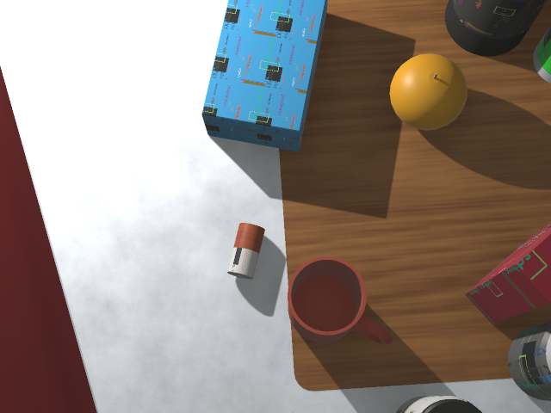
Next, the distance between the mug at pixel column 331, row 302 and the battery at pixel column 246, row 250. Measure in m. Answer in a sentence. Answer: In the real scene, the mug at pixel column 331, row 302 and the battery at pixel column 246, row 250 are separated by 0.096 meters, point to point.
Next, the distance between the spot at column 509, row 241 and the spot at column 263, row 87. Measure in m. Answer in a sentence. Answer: In the real scene, the spot at column 509, row 241 and the spot at column 263, row 87 are separated by 0.286 meters, point to point.
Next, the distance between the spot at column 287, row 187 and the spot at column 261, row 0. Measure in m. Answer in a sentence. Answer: In the real scene, the spot at column 287, row 187 and the spot at column 261, row 0 are separated by 0.188 meters, point to point.
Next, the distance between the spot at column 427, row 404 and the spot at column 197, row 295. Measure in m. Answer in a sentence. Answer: In the real scene, the spot at column 427, row 404 and the spot at column 197, row 295 are separated by 0.253 meters, point to point.
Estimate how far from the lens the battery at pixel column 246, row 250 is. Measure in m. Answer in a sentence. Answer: The camera's distance to the battery at pixel column 246, row 250 comes out to 0.725 meters.
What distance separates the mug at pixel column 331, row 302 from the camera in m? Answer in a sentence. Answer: The distance between the lens and the mug at pixel column 331, row 302 is 0.732 meters.
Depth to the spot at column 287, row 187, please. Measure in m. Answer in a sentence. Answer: The distance from the camera to the spot at column 287, row 187 is 0.766 meters.
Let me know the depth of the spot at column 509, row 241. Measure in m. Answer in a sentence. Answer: Seen from the camera, the spot at column 509, row 241 lies at a depth of 0.748 meters.
